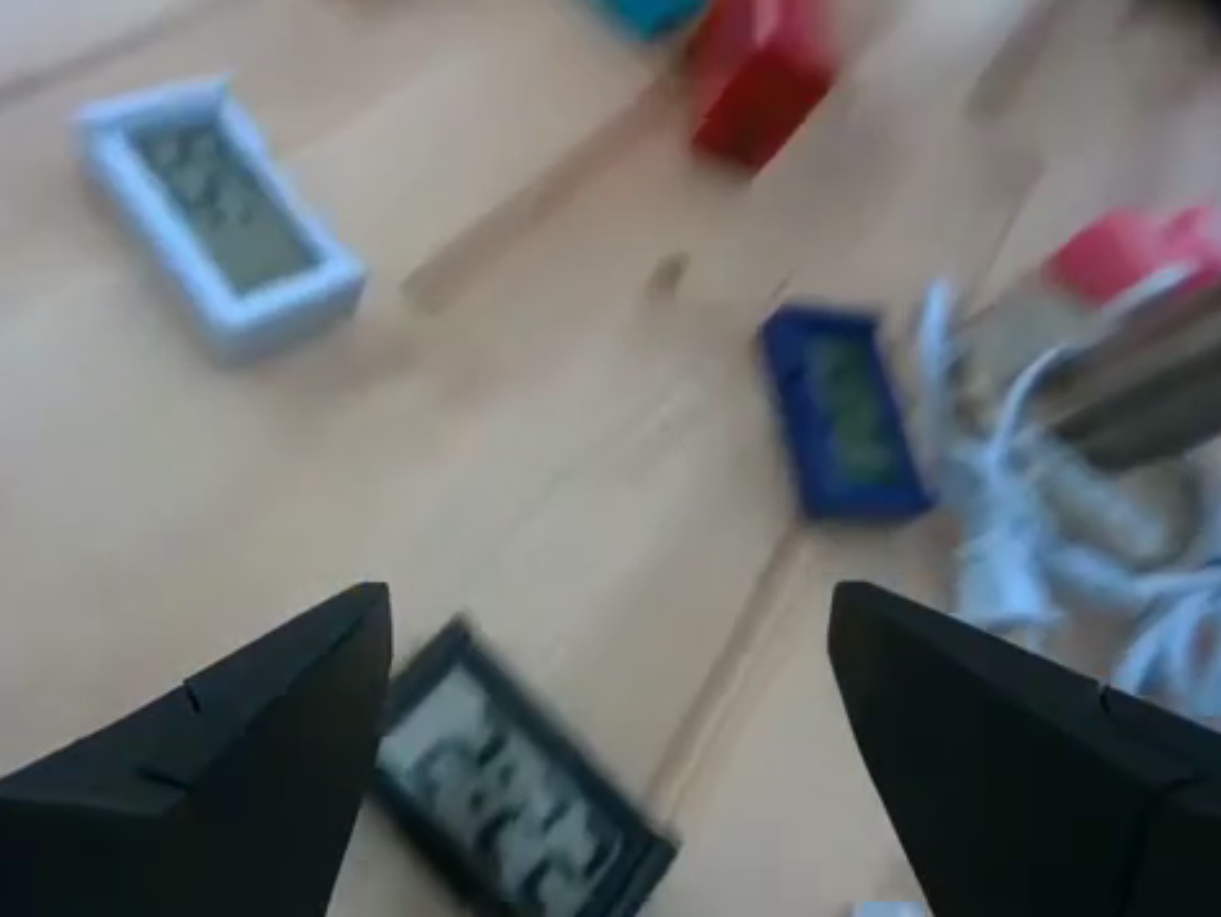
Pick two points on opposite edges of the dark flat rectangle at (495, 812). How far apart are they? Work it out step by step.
Physical size: about 3.4 cm
Endpoints: (435, 870), (572, 741)
Size in pixels = sqrt((572 - 435)^2 + (870 - 741)^2) = 188 px
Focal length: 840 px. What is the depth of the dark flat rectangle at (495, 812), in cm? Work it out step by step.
Distance = focal length * physical size / size in pixels = 840 * 3.4 / 188 = 15.2 cm
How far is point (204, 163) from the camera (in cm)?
18.4
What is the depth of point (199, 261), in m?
0.175
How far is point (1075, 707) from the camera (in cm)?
7.0
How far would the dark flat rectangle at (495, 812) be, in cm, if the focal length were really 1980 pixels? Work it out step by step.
Distance = focal length * physical size / size in pixels = 1980 * 3.4 / 188 = 35.8 cm
